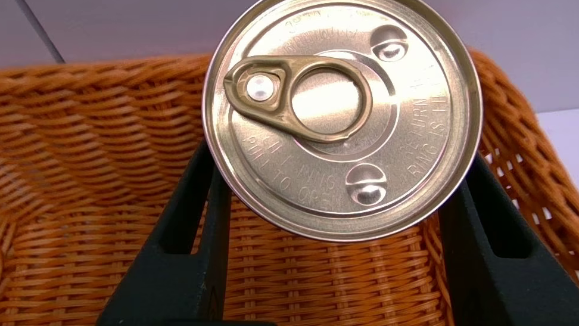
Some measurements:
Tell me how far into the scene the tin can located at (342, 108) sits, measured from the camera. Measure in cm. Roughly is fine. 10
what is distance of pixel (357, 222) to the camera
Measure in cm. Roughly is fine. 9
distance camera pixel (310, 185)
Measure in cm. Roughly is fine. 10
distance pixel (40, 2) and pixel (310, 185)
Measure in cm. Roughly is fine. 14
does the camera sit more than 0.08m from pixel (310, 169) yes
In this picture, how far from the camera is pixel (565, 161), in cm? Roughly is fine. 27
